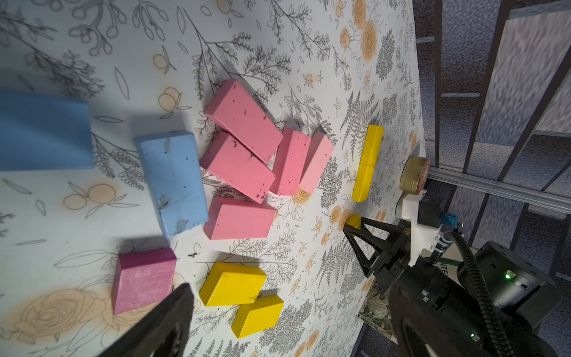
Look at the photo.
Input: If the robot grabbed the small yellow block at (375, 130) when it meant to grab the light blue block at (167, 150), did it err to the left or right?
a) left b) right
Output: b)
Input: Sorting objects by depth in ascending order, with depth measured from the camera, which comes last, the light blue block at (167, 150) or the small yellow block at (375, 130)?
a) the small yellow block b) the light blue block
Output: a)
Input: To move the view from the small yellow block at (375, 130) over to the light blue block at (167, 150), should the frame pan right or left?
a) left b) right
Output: a)
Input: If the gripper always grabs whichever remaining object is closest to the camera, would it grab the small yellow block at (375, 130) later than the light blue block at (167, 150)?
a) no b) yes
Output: b)
